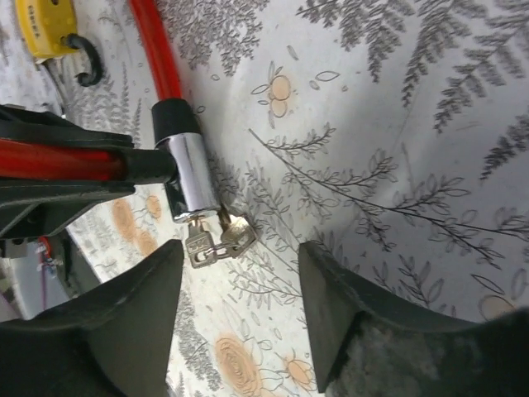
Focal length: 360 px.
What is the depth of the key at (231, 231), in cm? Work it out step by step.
Real size ≈ 1.7 cm
Endpoints: (220, 240), (246, 220)
Apparent size = √((246 − 220)² + (240 − 220)²) = 33 px
Distance = focal length × real size / apparent size = 360 × 1.7 / 33 = 18.5 cm
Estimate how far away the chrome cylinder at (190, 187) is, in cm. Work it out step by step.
Real size ≈ 4.1 cm
Endpoints: (176, 134), (198, 217)
Apparent size = √((198 − 176)² + (217 − 134)²) = 86 px
Distance = focal length × real size / apparent size = 360 × 4.1 / 86 = 17.2 cm
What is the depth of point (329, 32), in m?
0.121
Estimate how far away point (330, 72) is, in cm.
12.5
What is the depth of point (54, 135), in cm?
13.2
